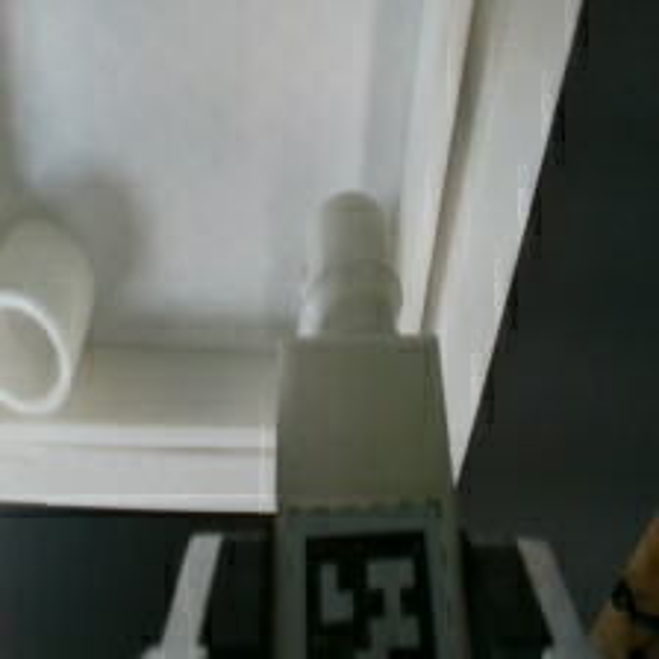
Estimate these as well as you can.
Relative to the camera, the point at (189, 436) sits at a depth of 0.179 meters.
The depth of the point at (16, 322) is 0.172 meters.
The vector from the point at (189, 436) to the point at (516, 66) has a length of 0.134 meters.
The 3D distance between the point at (19, 469) and the point at (463, 386) comes to 0.169 meters.
Between the point at (19, 469) and the point at (516, 66), the one more in the foreground is the point at (516, 66).
Seen from the camera, the point at (36, 183) lies at a depth of 0.161 meters.
The image puts the point at (175, 498) at a depth of 0.187 meters.
The point at (175, 498) and the point at (36, 183) sit about 0.082 meters from each other.
